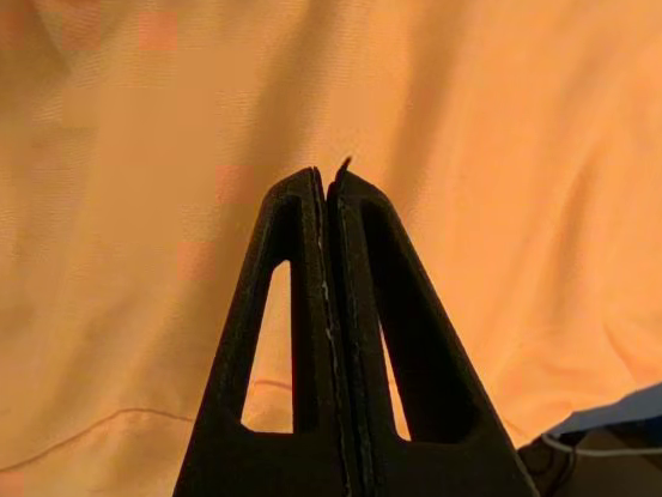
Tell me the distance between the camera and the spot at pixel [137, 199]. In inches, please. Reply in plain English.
About 5.5 inches from the camera.

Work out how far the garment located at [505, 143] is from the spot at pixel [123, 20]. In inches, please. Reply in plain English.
It comes to 4.0 inches.

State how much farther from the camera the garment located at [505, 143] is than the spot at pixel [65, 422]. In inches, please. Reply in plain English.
Depth difference is 1.1 inches.

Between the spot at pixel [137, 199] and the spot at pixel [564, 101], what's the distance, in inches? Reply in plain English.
The distance is about 4.2 inches.

